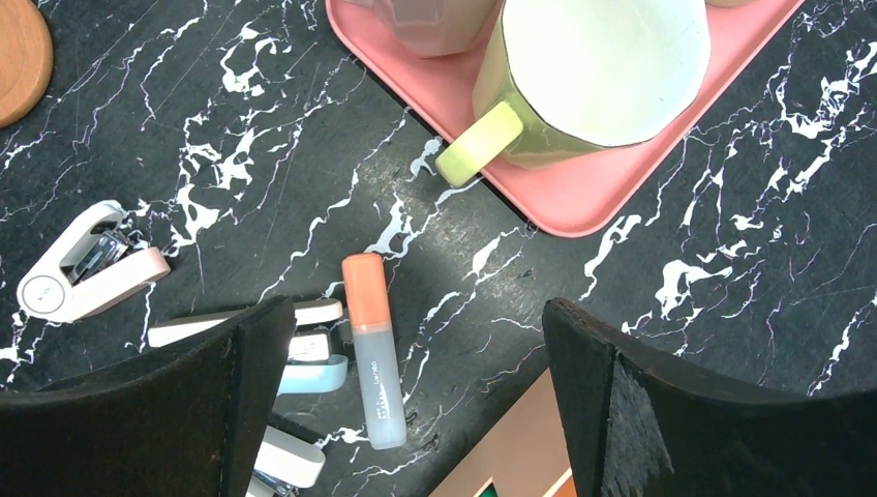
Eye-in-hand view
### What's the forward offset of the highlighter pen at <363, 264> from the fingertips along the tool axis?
Roughly 3 inches.

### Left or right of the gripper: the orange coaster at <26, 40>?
Left.

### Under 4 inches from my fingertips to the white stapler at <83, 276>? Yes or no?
No.

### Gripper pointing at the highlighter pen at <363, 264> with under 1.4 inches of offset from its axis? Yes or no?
No.

